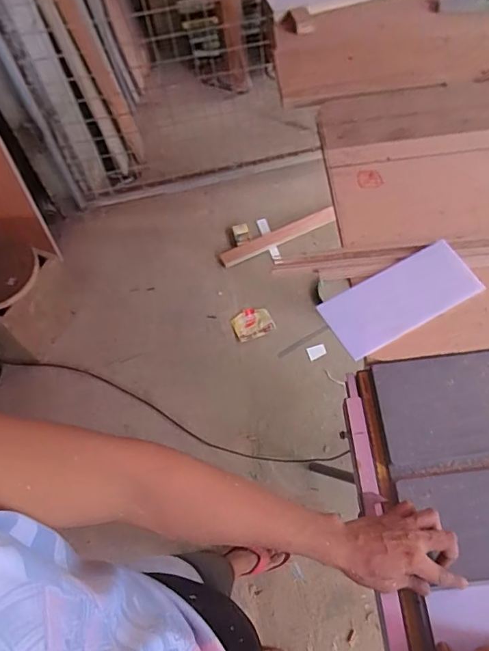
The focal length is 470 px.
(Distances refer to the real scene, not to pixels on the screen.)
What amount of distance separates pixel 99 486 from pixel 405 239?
618 millimetres

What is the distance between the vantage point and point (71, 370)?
162.4 cm

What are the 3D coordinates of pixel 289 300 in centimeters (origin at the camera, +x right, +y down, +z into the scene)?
(17.8, -6.7, 180.4)

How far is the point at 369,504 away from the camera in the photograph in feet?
1.856

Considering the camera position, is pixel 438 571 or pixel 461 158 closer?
pixel 438 571

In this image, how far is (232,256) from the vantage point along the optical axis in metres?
1.949

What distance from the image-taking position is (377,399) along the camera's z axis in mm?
639

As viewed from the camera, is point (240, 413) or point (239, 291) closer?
point (240, 413)

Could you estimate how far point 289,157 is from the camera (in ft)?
6.460

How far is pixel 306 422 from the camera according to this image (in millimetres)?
1535

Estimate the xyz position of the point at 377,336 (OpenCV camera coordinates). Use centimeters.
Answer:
(19.7, 2.3, 68.6)

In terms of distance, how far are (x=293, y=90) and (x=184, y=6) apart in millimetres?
1375

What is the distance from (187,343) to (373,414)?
1.148m

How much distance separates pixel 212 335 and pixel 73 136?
0.750 meters

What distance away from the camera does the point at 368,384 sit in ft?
2.162

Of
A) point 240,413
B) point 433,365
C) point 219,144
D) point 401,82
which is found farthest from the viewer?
point 219,144

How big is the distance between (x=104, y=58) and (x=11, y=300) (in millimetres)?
760

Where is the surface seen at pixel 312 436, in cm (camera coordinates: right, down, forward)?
(22.8, 37.7, 149.9)

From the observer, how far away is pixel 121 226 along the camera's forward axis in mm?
1992

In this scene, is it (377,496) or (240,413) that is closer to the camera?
(377,496)

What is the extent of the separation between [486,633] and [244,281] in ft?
5.010

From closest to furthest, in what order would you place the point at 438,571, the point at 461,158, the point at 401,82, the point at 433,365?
1. the point at 438,571
2. the point at 433,365
3. the point at 461,158
4. the point at 401,82

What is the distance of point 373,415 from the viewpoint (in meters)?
0.635
